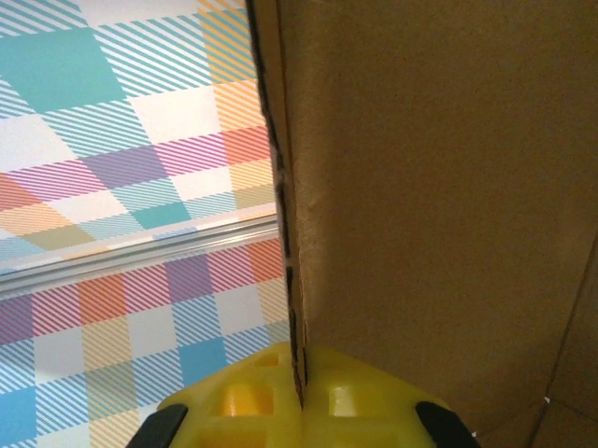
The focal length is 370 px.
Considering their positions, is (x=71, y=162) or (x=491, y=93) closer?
(x=491, y=93)

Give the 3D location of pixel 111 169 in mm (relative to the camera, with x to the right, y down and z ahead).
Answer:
(-242, -74, 483)

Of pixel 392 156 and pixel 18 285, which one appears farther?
pixel 18 285

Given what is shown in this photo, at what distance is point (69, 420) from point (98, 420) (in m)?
0.05

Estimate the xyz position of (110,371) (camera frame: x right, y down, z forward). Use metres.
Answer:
(-0.348, 0.276, 0.689)

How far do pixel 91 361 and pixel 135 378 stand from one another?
91 mm

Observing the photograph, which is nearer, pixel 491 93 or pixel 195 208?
pixel 491 93

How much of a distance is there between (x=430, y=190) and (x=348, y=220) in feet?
0.11

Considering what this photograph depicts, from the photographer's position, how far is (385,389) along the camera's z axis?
0.07 metres

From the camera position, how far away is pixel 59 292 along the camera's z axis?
0.73 m

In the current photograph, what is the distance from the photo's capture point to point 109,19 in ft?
0.96

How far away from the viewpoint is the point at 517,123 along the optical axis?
13.8 centimetres

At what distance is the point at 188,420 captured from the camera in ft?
0.20

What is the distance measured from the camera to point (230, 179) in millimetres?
595

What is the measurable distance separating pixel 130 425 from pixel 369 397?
2.453ft

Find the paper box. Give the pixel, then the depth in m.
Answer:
[440, 187], 0.134 m

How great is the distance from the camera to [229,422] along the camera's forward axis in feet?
0.20

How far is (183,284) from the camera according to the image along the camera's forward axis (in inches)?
29.69
